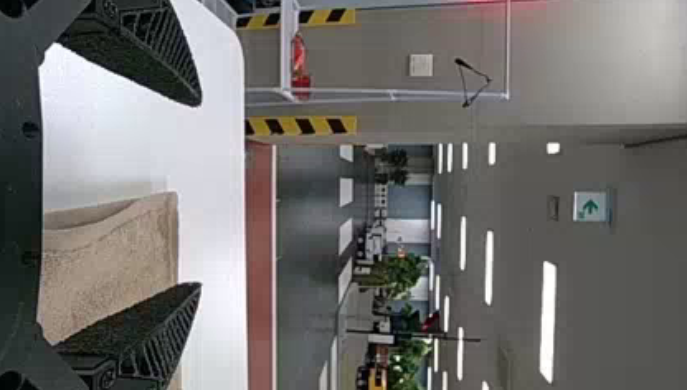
Give me the range from the camera to the towel @ (131,261). Round it. Answer: around 0.3 metres
Could you figure out which of the spot at pixel (380,27) and the spot at pixel (99,113) is farther away? Answer: the spot at pixel (380,27)
Report the depth value at the spot at pixel (352,139). Round it. Answer: around 2.5 metres
Camera-to-spot at pixel (540,314) range? Round it. Answer: around 4.1 metres
